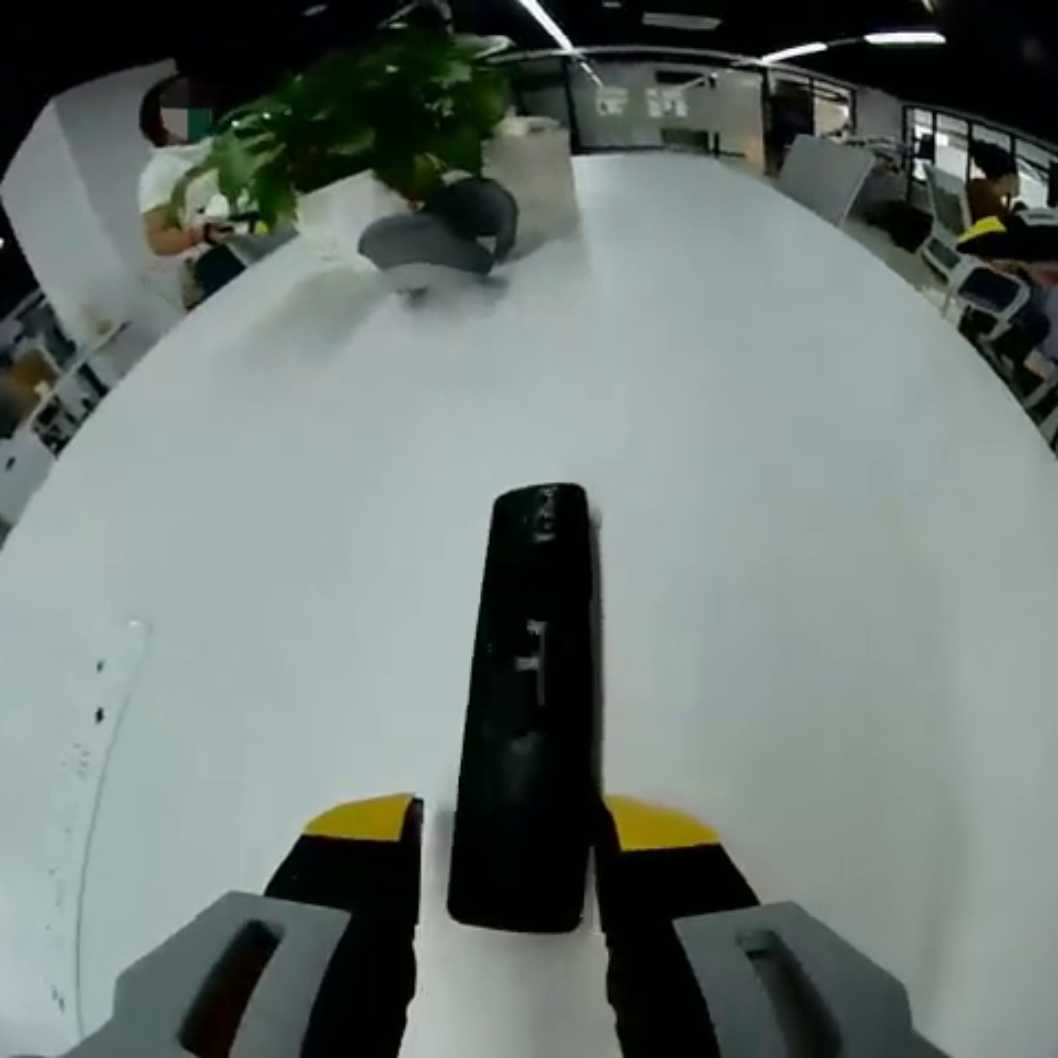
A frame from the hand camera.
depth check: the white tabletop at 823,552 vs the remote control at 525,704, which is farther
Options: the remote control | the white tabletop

the white tabletop

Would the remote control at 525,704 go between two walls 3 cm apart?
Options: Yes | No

No

